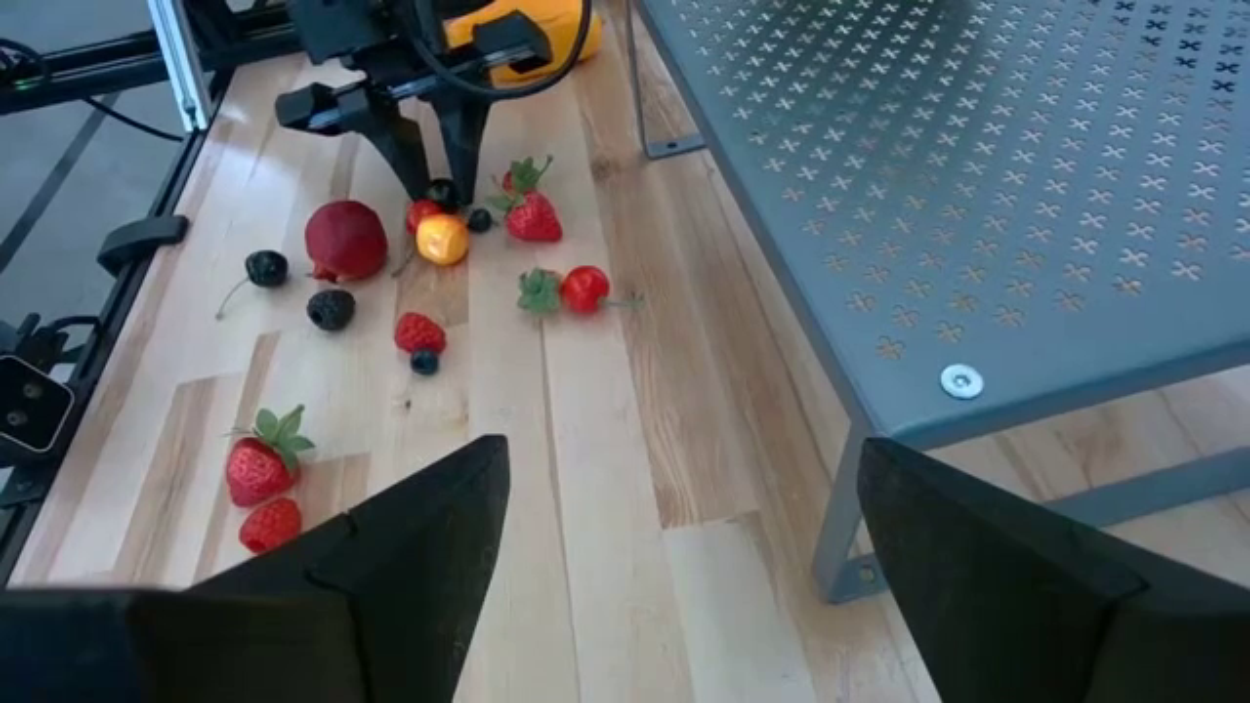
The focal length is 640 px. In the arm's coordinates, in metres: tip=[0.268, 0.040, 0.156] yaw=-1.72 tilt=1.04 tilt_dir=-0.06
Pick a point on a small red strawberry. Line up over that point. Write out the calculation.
Small red strawberry: pixel (270, 528)
Going straight down, the gripper lands at: (720, 681)
Offset right in the image ≈ -0.197 m
Offset up in the image ≈ 0.063 m
Image right, in the arm's axes = (cos(yaw), sin(yaw)) = (cos(-1.72), sin(-1.72)) = (-0.149, -0.989)
Image up, in the arm's axes = (-sin(yaw), cos(yaw)) = (0.989, -0.149)
Move = offset right * image right + offset up * image up = -0.197 * (-0.149, -0.989) + 0.063 * (0.989, -0.149) = (0.092, 0.185) m
New position = tip + move = (0.268, 0.040) + (0.092, 0.185) = (0.360, 0.225) m
Length of the move = sqrt(0.092^2 + 0.185^2) = 0.207 m
Already lined up (within 0.02 m)? 0.207 >= 0.02, so no
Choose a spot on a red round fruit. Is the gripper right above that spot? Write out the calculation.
Red round fruit: pixel (583, 286)
Going straight down, the gripper lands at: (720, 681)
Offset right in the image ≈ -0.057 m
Offset up in the image ≈ 0.194 m
Image right, in the arm's axes = (cos(yaw), sin(yaw)) = (cos(-1.72), sin(-1.72)) = (-0.149, -0.989)
Image up, in the arm's axes = (-sin(yaw), cos(yaw)) = (0.989, -0.149)
Move = offset right * image right + offset up * image up = -0.057 * (-0.149, -0.989) + 0.194 * (0.989, -0.149) = (0.200, 0.027) m
New position = tip + move = (0.268, 0.040) + (0.200, 0.027) = (0.468, 0.067) m
Length of the move = sqrt(0.200^2 + 0.027^2) = 0.202 m
Lined up (within 0.02 m)? 0.202 >= 0.02, so no
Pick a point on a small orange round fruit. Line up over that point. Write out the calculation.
Small orange round fruit: pixel (440, 227)
Going straight down, the gripper lands at: (720, 681)
Offset right in the image ≈ -0.145 m
Offset up in the image ≈ 0.245 m
Image right, in the arm's axes = (cos(yaw), sin(yaw)) = (cos(-1.72), sin(-1.72)) = (-0.149, -0.989)
Image up, in the arm's axes = (-sin(yaw), cos(yaw)) = (0.989, -0.149)
Move = offset right * image right + offset up * image up = -0.145 * (-0.149, -0.989) + 0.245 * (0.989, -0.149) = (0.264, 0.107) m
New position = tip + move = (0.268, 0.040) + (0.264, 0.107) = (0.532, 0.147) m
Length of the move = sqrt(0.264^2 + 0.107^2) = 0.285 m
Already lined up (within 0.02 m)? 0.285 >= 0.02, so no
